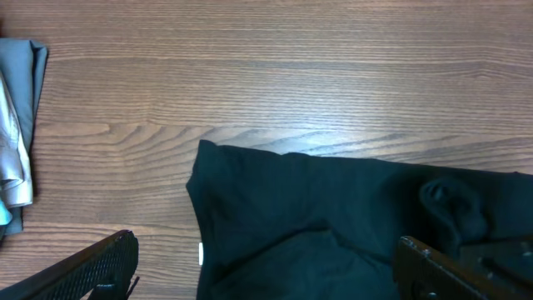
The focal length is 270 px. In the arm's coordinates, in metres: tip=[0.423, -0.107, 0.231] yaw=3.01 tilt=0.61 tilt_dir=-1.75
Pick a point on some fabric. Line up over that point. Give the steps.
Fabric: pixel (306, 217)
Spot straight below the gripper: (259, 209)
Error right in the picture ≈ 0.056 m
Error up in the picture ≈ -0.009 m
Picture right, in the arm's axes = (cos(yaw), sin(yaw)) = (cos(3.01), sin(3.01)) = (-0.991, 0.131)
Picture up, in the arm's axes = (-sin(yaw), cos(yaw)) = (-0.131, -0.991)
Move = error right * picture right + error up * picture up = 0.056 * (-0.991, 0.131) + (-0.009) * (-0.131, -0.991) = (-0.054, 0.016) m
Target = tip + move = (0.423, -0.107) + (-0.054, 0.016) = (0.369, -0.091) m
Distance to move = sqrt((-0.054)^2 + 0.016^2) = 0.056 m
Lined up to begin with (within 0.02 m)? 0.056 >= 0.02, so no
